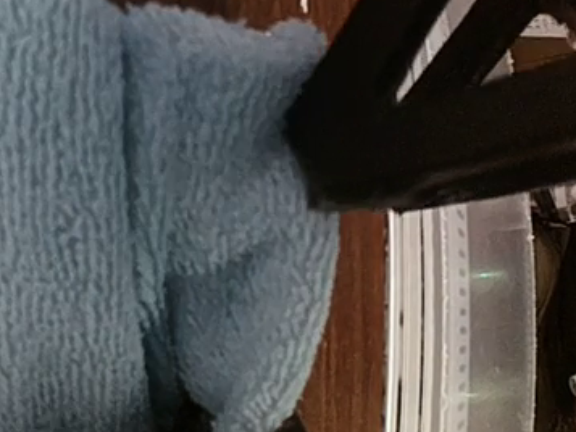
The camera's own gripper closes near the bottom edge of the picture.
> Identify whether the light blue towel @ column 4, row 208 is left or right of the gripper in the image.
[A] right [B] left
B
> Report the depth value at the light blue towel.
[A] 1.3 cm [B] 13.2 cm [C] 6.1 cm [D] 2.8 cm
C
